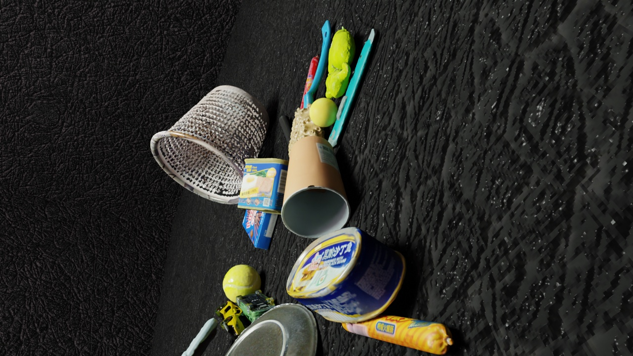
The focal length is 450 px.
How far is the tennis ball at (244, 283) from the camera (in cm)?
78.2
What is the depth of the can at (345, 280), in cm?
42.6
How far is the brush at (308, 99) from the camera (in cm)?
70.6
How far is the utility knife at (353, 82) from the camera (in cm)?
59.0
